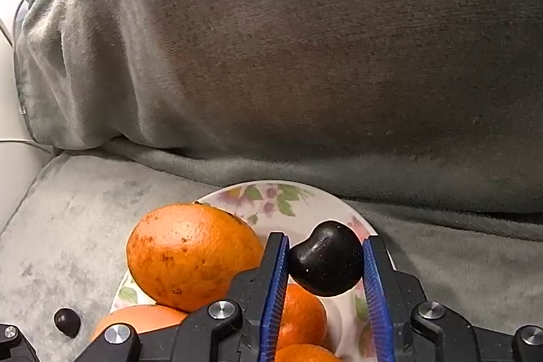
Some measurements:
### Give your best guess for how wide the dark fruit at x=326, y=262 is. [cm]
2.7 cm

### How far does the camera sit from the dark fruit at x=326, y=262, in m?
0.113 m

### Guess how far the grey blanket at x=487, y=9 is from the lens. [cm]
9.7 cm

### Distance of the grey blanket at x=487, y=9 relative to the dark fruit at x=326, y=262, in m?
0.101 m

